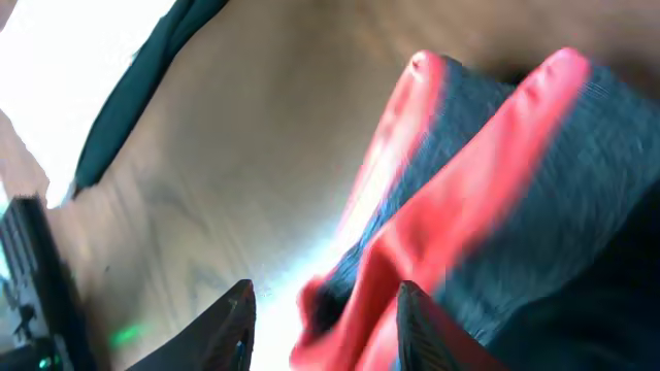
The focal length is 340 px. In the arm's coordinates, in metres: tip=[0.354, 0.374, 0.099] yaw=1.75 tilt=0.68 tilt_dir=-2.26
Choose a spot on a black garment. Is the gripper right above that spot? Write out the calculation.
Black garment: pixel (113, 123)
Where the gripper would land: (415, 258)
Gap right in the picture ≈ -0.278 m
Gap up in the picture ≈ 0.107 m
Picture right, in the arm's axes = (cos(yaw), sin(yaw)) = (cos(1.75), sin(1.75)) = (-0.178, 0.984)
Picture up, in the arm's axes = (-sin(yaw), cos(yaw)) = (-0.984, -0.178)
Move = gap right × picture right + gap up × picture up = -0.278 × (-0.178, 0.984) + 0.107 × (-0.984, -0.178) = (-0.056, -0.293) m
New position = tip + move = (0.354, 0.374) + (-0.056, -0.293) = (0.298, 0.081) m
Distance to move = √((-0.056)² + (-0.293)²) = 0.298 m
Lined up (within 0.02 m)? 0.298 ≥ 0.02, so no
